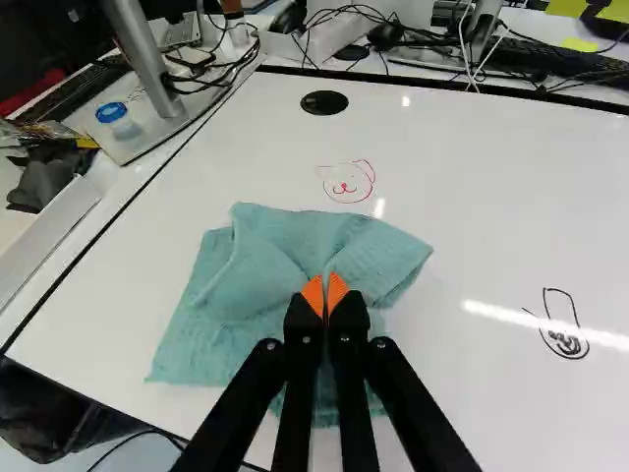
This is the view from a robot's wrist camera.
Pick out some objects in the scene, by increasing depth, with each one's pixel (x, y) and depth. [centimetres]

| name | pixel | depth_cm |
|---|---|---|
| teal cloth | [246, 274] | 19.8 |
| clear jar with blue lid | [115, 115] | 43.4 |
| black keyboard | [511, 54] | 44.2 |
| gray monitor stand | [160, 113] | 47.6 |
| black computer mouse | [384, 36] | 51.5 |

